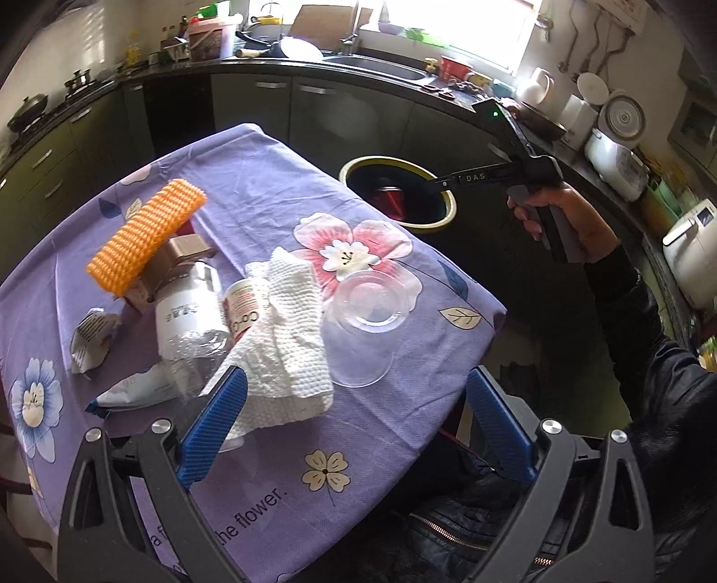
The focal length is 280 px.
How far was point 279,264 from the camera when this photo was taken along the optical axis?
0.811 feet

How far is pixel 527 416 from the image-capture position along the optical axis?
7.5 cm

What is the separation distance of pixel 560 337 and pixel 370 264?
1077 mm

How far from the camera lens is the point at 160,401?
18.3cm

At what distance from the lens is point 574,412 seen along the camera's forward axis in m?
0.671

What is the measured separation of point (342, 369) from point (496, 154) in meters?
0.733

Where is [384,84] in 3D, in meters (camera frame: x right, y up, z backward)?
(0.079, 0.592, -0.611)

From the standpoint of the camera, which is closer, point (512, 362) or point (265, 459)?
point (265, 459)

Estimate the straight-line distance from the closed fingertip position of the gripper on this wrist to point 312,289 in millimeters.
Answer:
113

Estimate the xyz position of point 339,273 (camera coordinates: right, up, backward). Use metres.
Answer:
(-0.018, 0.023, -0.301)

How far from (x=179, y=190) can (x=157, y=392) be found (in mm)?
197

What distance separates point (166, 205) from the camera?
21.4 cm

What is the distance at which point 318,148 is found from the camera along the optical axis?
2.853ft

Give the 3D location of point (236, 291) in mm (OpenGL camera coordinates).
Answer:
(-100, 2, -216)

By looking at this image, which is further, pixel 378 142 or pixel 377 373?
pixel 378 142

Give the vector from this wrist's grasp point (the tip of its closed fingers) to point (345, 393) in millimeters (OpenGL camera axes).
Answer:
(-9, -52, -100)

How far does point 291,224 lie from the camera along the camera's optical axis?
33.2 centimetres

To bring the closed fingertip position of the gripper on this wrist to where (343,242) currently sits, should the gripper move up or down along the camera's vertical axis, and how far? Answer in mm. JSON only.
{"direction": "up", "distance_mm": 97}

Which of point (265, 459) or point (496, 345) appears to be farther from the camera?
point (496, 345)

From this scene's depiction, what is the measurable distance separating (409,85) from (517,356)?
1.152 metres

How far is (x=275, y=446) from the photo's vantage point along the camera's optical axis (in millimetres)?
194

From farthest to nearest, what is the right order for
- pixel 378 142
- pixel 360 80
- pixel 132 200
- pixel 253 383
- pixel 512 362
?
pixel 512 362 > pixel 378 142 > pixel 360 80 > pixel 132 200 > pixel 253 383

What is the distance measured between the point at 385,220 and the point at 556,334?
1.079 metres

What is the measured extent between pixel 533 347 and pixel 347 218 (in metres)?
1.205

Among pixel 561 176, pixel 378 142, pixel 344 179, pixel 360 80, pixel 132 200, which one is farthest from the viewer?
pixel 378 142

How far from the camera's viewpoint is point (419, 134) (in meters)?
0.704

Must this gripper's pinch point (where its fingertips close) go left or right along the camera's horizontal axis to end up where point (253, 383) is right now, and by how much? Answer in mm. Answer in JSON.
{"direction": "left", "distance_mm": 72}
